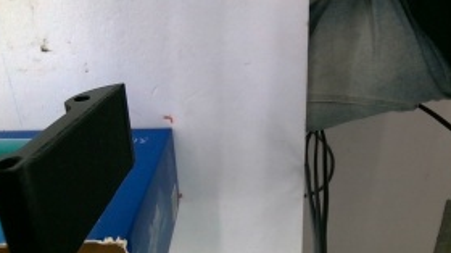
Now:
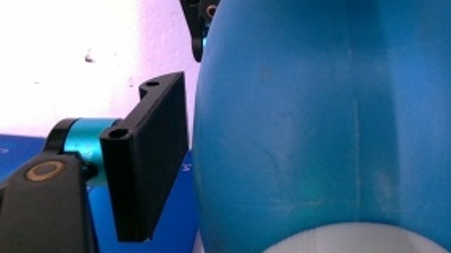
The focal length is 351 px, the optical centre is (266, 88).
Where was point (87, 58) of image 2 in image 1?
[43, 48]
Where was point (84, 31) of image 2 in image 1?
[38, 22]
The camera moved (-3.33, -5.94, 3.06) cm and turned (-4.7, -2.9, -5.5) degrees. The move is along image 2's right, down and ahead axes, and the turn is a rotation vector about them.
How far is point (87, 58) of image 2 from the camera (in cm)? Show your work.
In image 1: (43, 48)
Lens distortion: small
With the camera's turn undone = (43, 48) rotated by (4.7, 2.9, 5.5) degrees = (70, 0)
Disparity in y = 0 − 58 = -58 px
Pixels from centre = 0 − 88 = -88 px
Depth = (focal length × move down − pixels from centre × move ahead) / disparity = (351 × (-5.94) − (-88) × 3.06) / (-58) = (-2084.94 − (-269.28)) / (-58) = -1815.66 / (-58) = 31.3 cm
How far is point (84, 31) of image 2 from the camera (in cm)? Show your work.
In image 1: (38, 22)
Lens distortion: small
With the camera's turn undone = (38, 22) rotated by (4.7, 2.9, 5.5) degrees = (67, -27)
Disparity in y = -27 − 31 = -58 px
Pixels from centre = -27 − 88 = -115 px
Depth = (focal length × move down − pixels from centre × move ahead) / disparity = (351 × (-5.94) − (-115) × 3.06) / (-58) = (-2084.94 − (-351.9)) / (-58) = -1733.04 / (-58) = 29.9 cm
